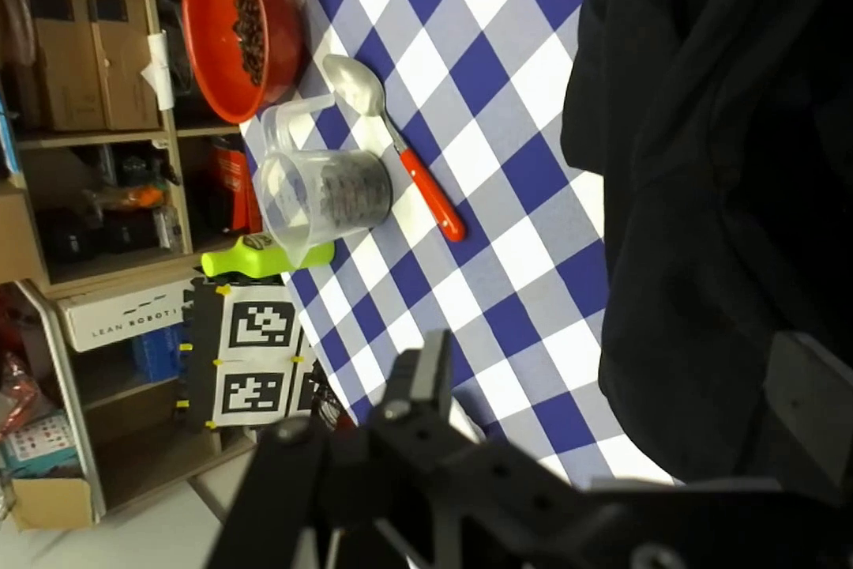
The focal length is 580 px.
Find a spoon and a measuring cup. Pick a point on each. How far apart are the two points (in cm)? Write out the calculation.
Spoon: pixel (356, 81), depth ≈ 46.5 cm
Measuring cup: pixel (325, 190), depth ≈ 44.2 cm
Difference across the image ≈ 9.3 cm
Depth difference = 46.5 - 44.2 = 2.3 cm
Total distance = √(difference across the image² + depth difference²) = √(9.3² + 2.3²) = 9.6 cm
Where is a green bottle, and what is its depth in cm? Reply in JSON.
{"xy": [254, 258], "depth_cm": 52.5}
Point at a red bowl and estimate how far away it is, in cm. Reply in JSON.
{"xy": [236, 97], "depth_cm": 57.7}
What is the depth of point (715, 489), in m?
0.098
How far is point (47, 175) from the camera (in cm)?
145.2
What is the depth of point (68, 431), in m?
1.474
